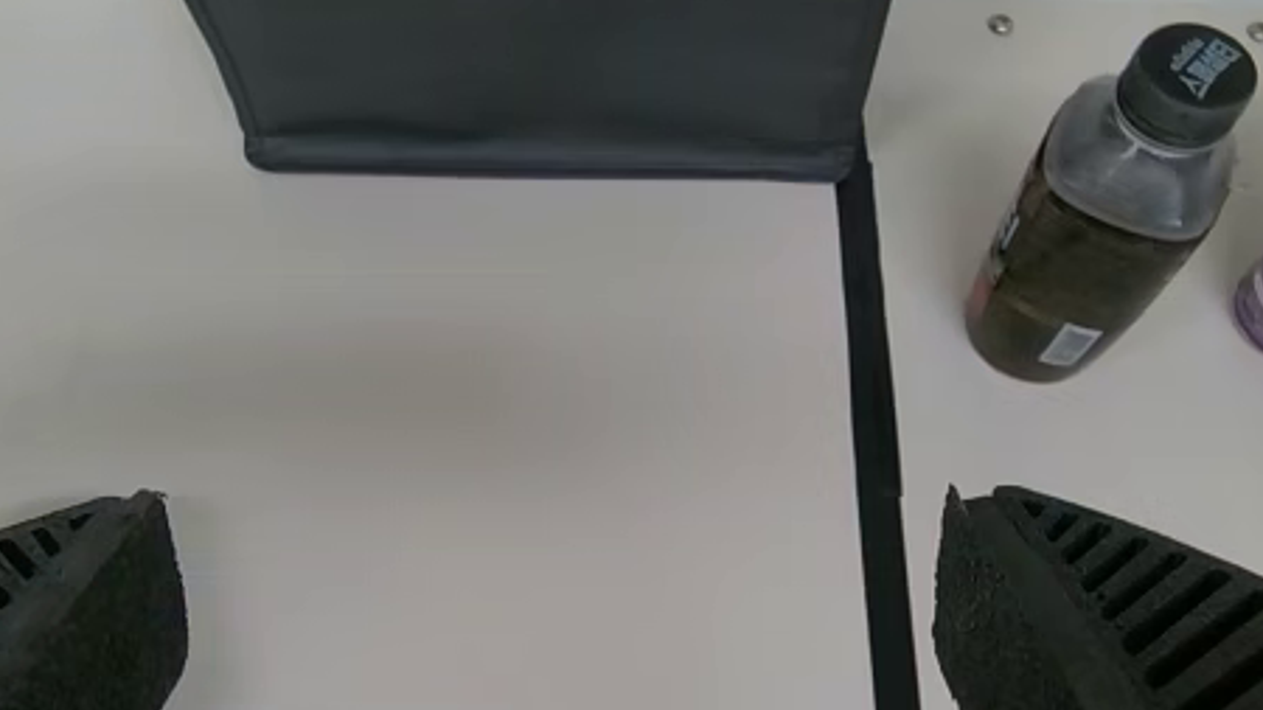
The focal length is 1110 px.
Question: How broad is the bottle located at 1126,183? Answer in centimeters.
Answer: about 6.4 centimeters

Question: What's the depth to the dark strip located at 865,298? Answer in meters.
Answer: about 0.516 meters

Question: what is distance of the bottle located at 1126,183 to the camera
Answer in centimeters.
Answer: about 38.3 centimeters

